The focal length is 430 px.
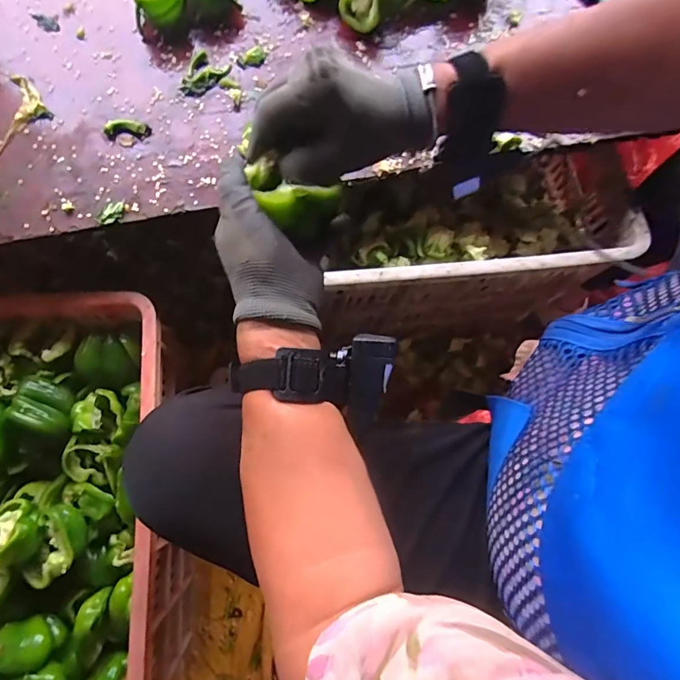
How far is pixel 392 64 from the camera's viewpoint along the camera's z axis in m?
0.55

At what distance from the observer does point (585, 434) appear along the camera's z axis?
0.24 meters

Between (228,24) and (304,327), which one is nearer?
(304,327)

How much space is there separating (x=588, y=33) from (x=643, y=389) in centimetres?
23.4

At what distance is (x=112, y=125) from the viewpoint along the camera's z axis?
18.37 inches

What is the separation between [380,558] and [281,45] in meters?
0.57

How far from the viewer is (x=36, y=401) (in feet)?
1.52

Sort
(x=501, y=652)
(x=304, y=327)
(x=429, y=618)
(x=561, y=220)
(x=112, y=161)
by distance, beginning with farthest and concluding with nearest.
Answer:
1. (x=561, y=220)
2. (x=112, y=161)
3. (x=304, y=327)
4. (x=429, y=618)
5. (x=501, y=652)

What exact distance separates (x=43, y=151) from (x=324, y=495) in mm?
482

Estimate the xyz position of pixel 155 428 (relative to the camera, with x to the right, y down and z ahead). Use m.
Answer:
(-0.151, 0.072, 0.329)

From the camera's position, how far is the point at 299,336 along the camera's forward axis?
299 mm

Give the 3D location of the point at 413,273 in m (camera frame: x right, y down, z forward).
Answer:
(0.081, -0.078, 0.534)

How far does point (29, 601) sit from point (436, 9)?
869mm

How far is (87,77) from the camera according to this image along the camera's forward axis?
487 millimetres

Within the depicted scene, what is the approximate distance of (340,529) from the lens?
26.0cm

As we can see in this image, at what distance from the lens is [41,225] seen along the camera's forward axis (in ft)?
1.42

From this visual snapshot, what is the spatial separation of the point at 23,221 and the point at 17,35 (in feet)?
0.85

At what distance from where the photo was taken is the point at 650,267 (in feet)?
2.33

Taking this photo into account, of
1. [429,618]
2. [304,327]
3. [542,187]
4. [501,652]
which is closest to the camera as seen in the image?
[501,652]

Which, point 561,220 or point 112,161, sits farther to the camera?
point 561,220

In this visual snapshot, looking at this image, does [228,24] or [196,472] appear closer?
[196,472]

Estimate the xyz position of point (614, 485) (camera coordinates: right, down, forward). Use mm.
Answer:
(108, 59, 189)

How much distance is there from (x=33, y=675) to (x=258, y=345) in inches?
18.24
